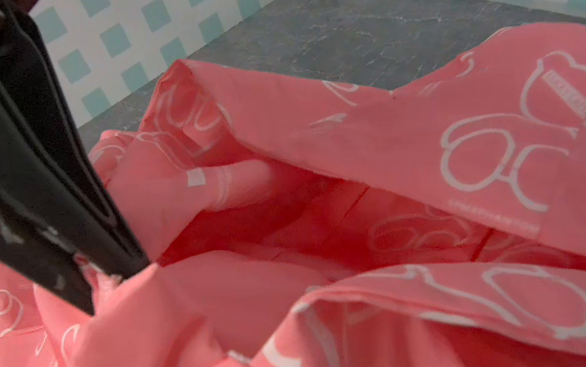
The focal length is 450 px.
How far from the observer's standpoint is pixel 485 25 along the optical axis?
393mm

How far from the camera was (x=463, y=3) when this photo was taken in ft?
1.418

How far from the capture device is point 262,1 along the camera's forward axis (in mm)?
652

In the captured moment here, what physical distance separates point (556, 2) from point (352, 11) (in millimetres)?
173

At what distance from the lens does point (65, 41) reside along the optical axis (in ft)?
1.788

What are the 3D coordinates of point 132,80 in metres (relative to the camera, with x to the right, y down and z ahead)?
(-0.217, -0.127, 0.599)

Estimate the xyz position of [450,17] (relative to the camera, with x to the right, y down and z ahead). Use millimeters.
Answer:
(126, -125, 423)

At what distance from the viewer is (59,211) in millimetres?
95

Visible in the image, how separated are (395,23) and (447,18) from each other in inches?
1.74

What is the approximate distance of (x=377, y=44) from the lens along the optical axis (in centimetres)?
43.1

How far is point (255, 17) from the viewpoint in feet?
1.952

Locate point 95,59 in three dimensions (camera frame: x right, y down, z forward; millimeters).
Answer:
(-253, -145, 569)

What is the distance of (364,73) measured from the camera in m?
0.403

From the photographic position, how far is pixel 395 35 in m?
0.430
